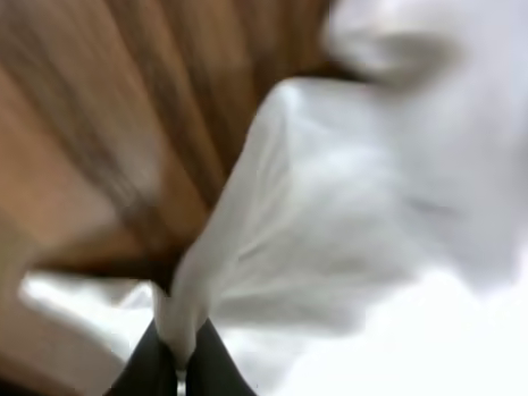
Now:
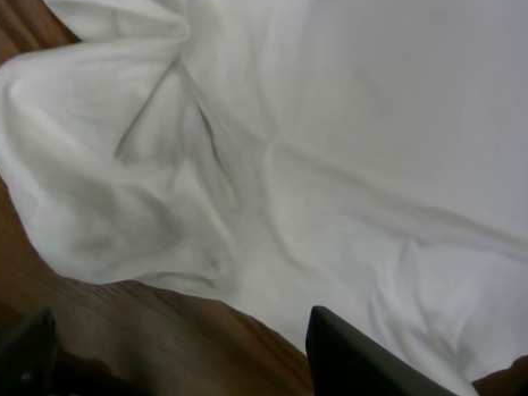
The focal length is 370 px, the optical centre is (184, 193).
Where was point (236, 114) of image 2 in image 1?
[464, 252]
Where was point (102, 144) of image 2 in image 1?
[231, 253]
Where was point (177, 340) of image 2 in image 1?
out of view
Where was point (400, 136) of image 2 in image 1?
out of view
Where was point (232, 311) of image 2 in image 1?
out of view
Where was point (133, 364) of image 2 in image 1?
out of view
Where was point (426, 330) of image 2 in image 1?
out of view
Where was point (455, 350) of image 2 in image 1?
out of view
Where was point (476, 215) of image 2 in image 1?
out of view
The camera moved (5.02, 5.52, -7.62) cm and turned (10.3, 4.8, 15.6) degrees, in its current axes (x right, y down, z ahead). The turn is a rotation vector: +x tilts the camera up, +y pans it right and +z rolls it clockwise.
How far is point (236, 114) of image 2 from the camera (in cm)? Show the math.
In image 1: (464, 252)
Lens distortion: small
With the camera's turn undone = (464, 252) rotated by (-10.3, -4.8, -15.6) degrees = (439, 244)
Parallax in x = 439 - 236 = 203 px
Pixels from centre = 439 - 184 = 255 px
Depth = (focal length * move right - pixels from centre * move ahead) / parallax = (370 * 5.02 - 255 * (-7.62)) / 203 = (1857.4 - (-1943.1)) / 203 = 3800.5 / 203 = 18.7 cm
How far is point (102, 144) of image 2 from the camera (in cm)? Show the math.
In image 1: (231, 253)
Lens distortion: small
With the camera's turn undone = (231, 253) rotated by (-10.3, -4.8, -15.6) degrees = (226, 311)
Parallax in y = 311 - 144 = 167 px
Pixels from centre = 311 - 193 = 118 px
Depth = (focal length * move down - pixels from centre * move ahead) / parallax = (370 * 5.52 - 118 * (-7.62)) / 167 = (2042.4 - (-899.16)) / 167 = 2941.56 / 167 = 17.6 cm
